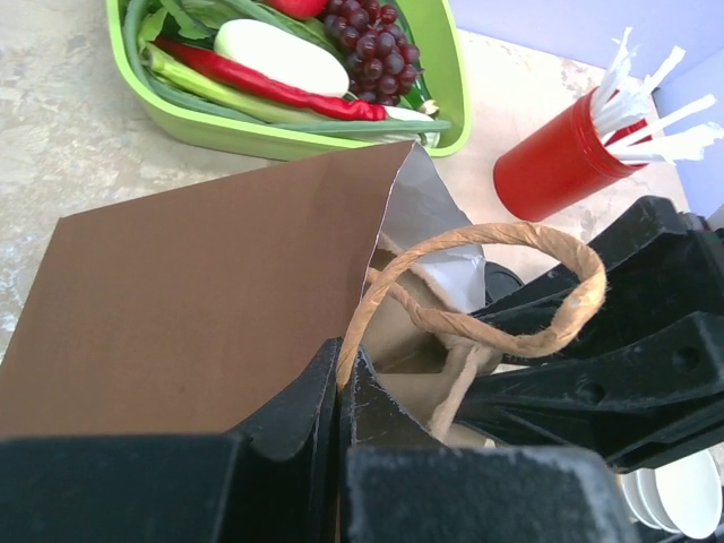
Is pixel [196, 227] less than 6 inches from the camera? True or false? False.
Is pixel [264, 329] less than 10 inches from the camera? True or false? True.
Is pixel [622, 456] less than 10 inches from the camera? True or false? True.
